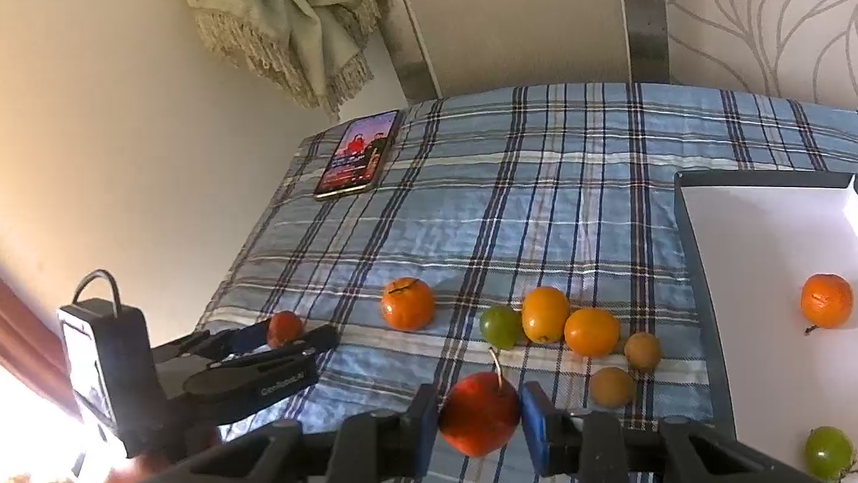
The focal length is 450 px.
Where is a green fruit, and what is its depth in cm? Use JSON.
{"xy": [500, 323], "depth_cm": 28.9}
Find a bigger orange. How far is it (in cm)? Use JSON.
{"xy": [828, 293], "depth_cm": 21.6}
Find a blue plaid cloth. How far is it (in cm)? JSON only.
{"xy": [504, 193], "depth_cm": 40.3}
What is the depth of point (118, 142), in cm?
38.3
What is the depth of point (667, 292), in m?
0.293
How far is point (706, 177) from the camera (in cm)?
30.5
